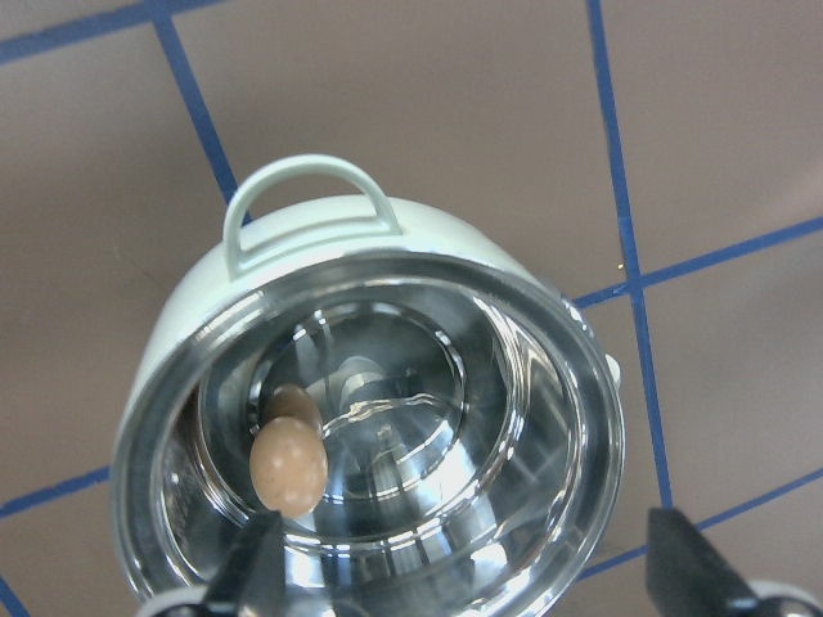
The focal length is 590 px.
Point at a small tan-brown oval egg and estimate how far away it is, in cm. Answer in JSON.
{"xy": [287, 462], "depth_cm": 30.9}
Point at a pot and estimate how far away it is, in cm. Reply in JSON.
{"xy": [458, 379], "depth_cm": 36.3}
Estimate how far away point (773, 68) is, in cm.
38.7
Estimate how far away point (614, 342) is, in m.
0.429
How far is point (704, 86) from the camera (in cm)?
38.0
